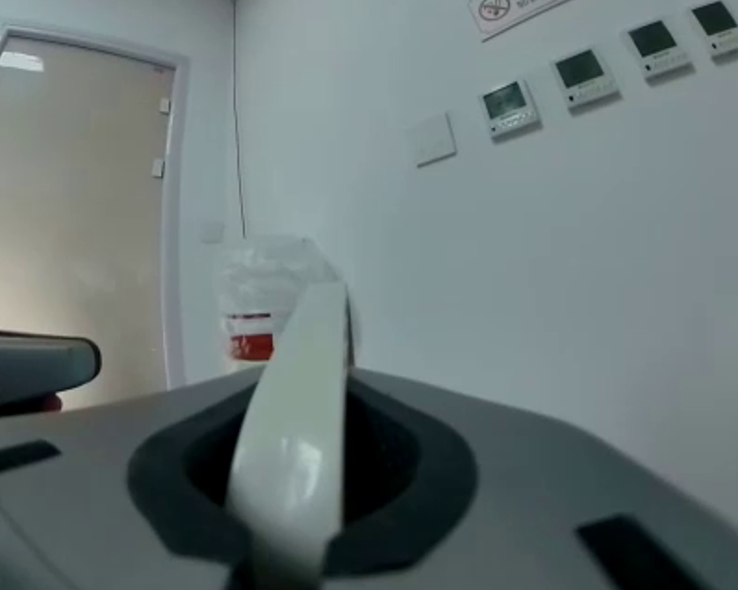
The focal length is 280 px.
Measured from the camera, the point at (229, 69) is 1052 mm away.
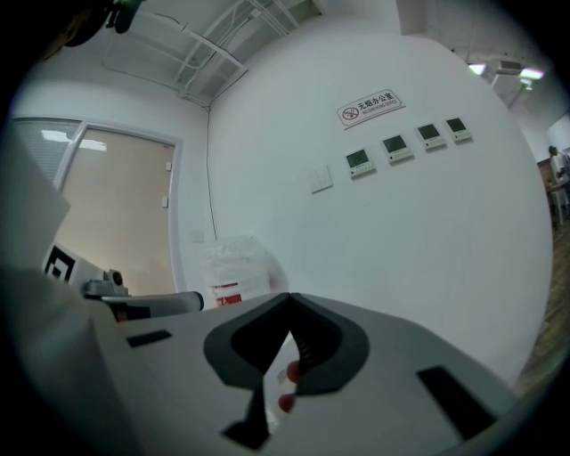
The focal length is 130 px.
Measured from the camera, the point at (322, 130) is 471 mm away.
